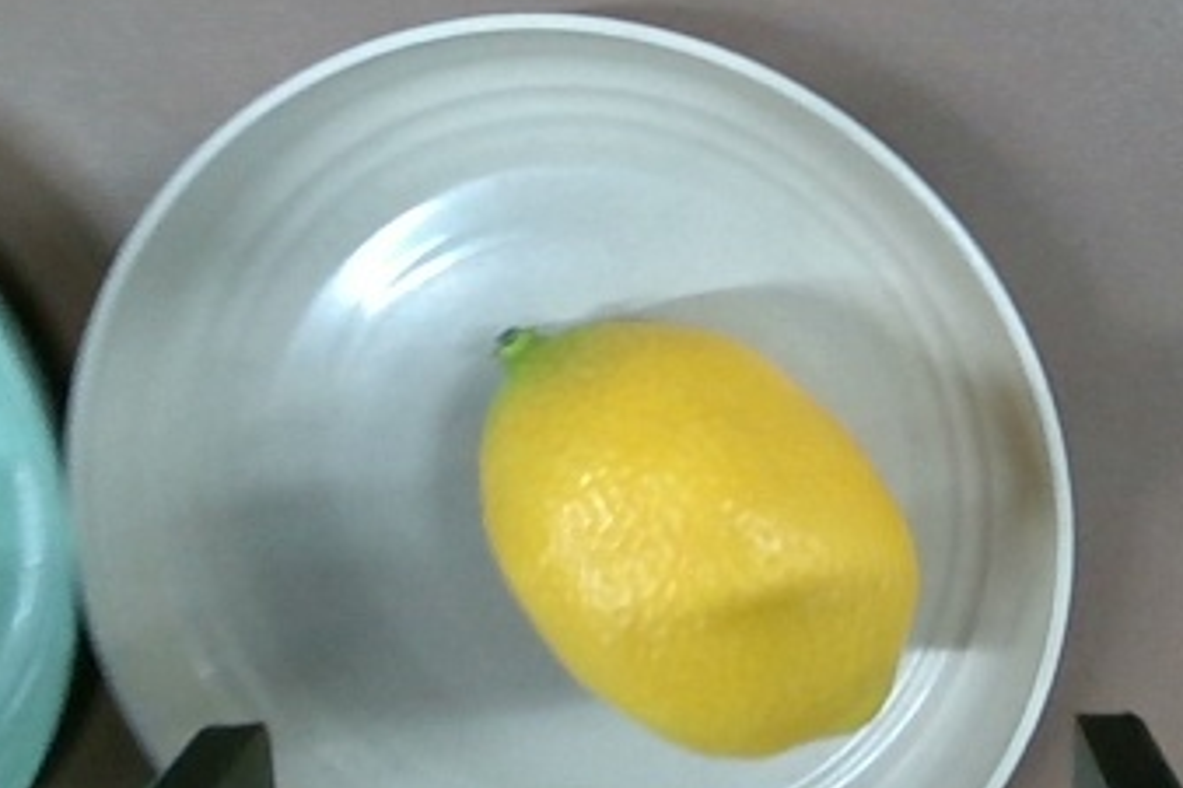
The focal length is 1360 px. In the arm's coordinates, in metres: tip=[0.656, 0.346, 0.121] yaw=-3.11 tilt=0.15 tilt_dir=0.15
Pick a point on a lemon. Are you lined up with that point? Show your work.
Lemon: at (701, 537)
Spot straight below the gripper: (740, 585)
Gap right in the picture ≈ -0.006 m
Gap up in the picture ≈ 0.007 m
Picture right, in the arm's axes = (cos(yaw), sin(yaw)) = (cos(-3.11), sin(-3.11)) = (-1.000, -0.032)
Picture up, in the arm's axes = (-sin(yaw), cos(yaw)) = (0.032, -1.000)
Move = gap right * picture right + gap up * picture up = -0.006 * (-1.000, -0.032) + 0.007 * (0.032, -1.000) = (0.006, -0.007) m
Target = tip + move = (0.656, 0.346) + (0.006, -0.007) = (0.662, 0.339) m
Distance to move = sqrt(0.006^2 + (-0.007)^2) = 0.009 m
Lined up (within 0.02 m)? 0.009 < 0.02, so yes
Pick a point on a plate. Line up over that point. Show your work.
Plate: at (474, 176)
Spot straight below the gripper: (740, 585)
Gap right in the picture ≈ -0.061 m
Gap up in the picture ≈ 0.059 m
Picture right, in the arm's axes = (cos(yaw), sin(yaw)) = (cos(-3.11), sin(-3.11)) = (-1.000, -0.032)
Picture up, in the arm's axes = (-sin(yaw), cos(yaw)) = (0.032, -1.000)
Move = gap right * picture right + gap up * picture up = -0.061 * (-1.000, -0.032) + 0.059 * (0.032, -1.000) = (0.063, -0.057) m
Target = tip + move = (0.656, 0.346) + (0.063, -0.057) = (0.719, 0.289) m
Distance to move = sqrt(0.063^2 + (-0.057)^2) = 0.085 m
Lined up before moving (within 0.02 m)? 0.085 >= 0.02, so no
